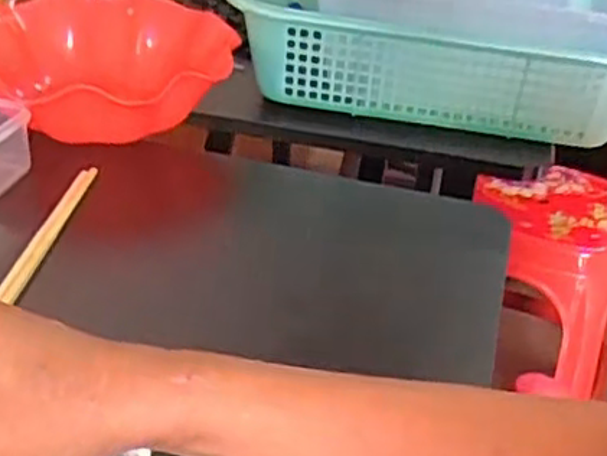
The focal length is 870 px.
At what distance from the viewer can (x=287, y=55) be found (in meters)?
0.755

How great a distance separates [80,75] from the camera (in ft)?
2.708

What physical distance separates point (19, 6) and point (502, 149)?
0.465m

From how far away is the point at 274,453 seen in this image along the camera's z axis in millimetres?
354

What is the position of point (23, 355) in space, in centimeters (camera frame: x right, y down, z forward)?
(-10.6, 4.8, 33.3)

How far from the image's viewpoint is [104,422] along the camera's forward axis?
0.333 metres

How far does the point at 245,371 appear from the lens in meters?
0.364

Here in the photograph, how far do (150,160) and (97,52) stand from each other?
0.179 meters

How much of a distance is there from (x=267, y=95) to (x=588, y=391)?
0.859 metres

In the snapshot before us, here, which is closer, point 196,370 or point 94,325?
point 196,370

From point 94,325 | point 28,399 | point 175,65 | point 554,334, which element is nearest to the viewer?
point 28,399

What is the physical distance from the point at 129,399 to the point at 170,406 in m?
0.016

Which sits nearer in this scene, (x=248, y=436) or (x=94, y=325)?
(x=248, y=436)

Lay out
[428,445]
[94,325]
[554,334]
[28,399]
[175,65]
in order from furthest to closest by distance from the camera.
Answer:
[554,334]
[175,65]
[94,325]
[428,445]
[28,399]

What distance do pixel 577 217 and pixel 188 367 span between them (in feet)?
3.436

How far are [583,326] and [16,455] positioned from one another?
3.730ft

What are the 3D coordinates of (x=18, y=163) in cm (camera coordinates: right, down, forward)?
(-21.7, -4.9, 67.5)

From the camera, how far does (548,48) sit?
27.16 inches

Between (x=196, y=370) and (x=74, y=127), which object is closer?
(x=196, y=370)

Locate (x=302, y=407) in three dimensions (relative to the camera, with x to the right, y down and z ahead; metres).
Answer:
(-0.001, 0.074, 0.356)

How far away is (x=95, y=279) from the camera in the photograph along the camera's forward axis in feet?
2.240

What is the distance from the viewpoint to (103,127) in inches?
26.98

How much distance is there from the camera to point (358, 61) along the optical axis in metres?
0.741
